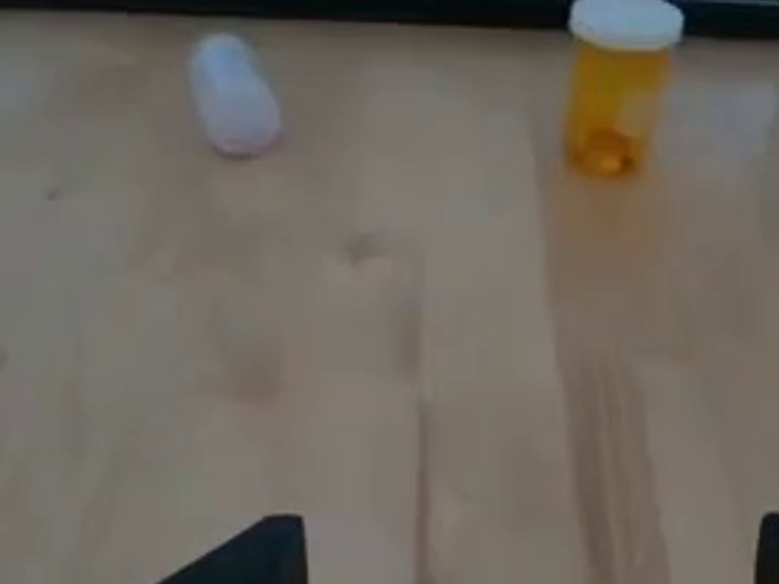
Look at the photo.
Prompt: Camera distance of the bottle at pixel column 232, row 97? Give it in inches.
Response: I'd estimate 15.9 inches.

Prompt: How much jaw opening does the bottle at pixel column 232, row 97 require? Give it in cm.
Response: Around 3.3 centimetres, I'd say.

